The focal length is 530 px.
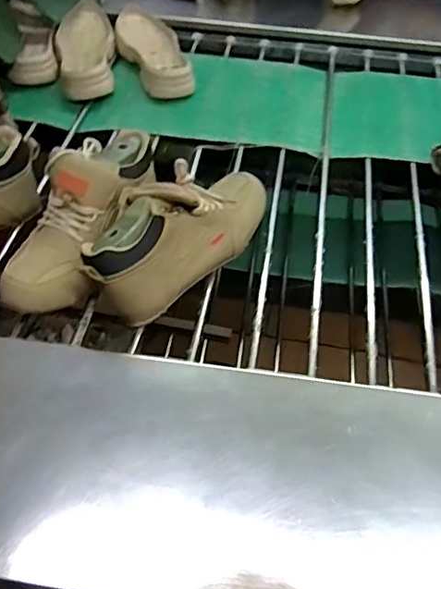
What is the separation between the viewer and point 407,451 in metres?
0.497

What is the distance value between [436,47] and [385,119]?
304 mm

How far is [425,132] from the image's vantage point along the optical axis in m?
0.900

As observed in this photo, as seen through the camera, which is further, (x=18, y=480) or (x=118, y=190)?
(x=118, y=190)

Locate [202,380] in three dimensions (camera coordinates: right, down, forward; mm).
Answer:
(-18, 90, 546)

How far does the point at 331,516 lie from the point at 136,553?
0.570 feet

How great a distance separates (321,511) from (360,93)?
78.1cm

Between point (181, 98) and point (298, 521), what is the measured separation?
74.7 cm

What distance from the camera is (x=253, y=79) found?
0.999m

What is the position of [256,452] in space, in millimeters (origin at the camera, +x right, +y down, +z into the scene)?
(34, 151, 494)

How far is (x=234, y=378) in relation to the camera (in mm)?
551

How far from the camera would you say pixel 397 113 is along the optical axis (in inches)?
37.16

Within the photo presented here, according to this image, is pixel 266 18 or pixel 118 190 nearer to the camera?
pixel 118 190

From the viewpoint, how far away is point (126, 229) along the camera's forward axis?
59.5cm

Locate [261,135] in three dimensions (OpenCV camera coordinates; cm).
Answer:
(6.9, -26.6, 90.6)

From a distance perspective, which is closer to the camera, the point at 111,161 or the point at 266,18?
the point at 111,161

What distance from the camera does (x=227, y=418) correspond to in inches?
20.34

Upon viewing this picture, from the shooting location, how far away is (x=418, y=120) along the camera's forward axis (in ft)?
3.029

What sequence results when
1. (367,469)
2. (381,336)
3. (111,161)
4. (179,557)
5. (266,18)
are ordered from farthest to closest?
1. (266,18)
2. (381,336)
3. (111,161)
4. (367,469)
5. (179,557)

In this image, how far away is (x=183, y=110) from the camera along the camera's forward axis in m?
0.939

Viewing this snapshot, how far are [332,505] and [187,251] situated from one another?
12.71 inches

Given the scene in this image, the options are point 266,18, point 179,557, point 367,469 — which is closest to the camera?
point 179,557

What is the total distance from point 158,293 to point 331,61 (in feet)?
2.300
